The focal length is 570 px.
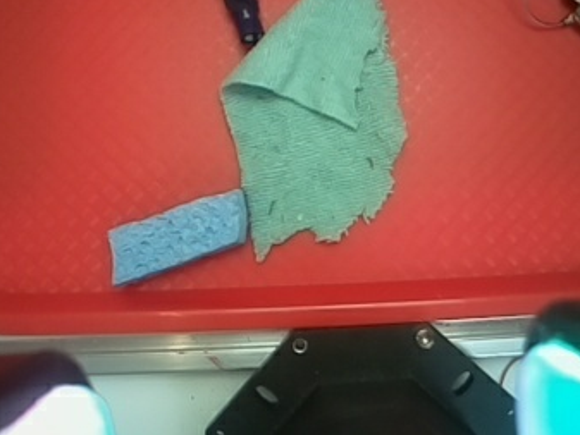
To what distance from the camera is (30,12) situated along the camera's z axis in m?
0.29

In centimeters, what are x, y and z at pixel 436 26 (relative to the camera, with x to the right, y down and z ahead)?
(7.5, -9.8, 28.4)

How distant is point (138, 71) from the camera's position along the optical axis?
0.955ft

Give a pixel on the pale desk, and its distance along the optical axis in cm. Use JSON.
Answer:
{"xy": [152, 422], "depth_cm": 29.4}

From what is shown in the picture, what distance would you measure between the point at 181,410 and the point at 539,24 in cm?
27.1

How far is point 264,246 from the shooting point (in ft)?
0.93

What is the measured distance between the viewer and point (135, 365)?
29.3cm

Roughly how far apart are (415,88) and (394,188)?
2.06 inches

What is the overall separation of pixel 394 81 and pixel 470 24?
5.1cm

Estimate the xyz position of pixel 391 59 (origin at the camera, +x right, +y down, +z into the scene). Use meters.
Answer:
(0.051, -0.081, 0.284)

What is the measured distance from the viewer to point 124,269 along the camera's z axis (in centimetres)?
27.6

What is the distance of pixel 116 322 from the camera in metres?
0.28

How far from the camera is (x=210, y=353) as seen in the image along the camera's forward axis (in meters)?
0.29

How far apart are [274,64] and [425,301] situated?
0.446ft

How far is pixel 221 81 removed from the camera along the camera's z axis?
0.947 ft
